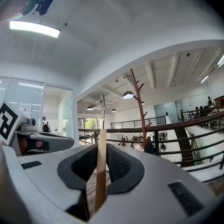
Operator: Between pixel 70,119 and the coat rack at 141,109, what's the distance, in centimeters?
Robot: Approx. 220 centimetres.
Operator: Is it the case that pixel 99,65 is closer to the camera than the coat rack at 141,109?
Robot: No.
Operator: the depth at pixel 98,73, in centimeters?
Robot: Approx. 164 centimetres.
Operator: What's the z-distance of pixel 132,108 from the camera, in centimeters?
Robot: Approx. 643 centimetres.
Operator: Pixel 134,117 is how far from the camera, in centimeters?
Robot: Approx. 629 centimetres.
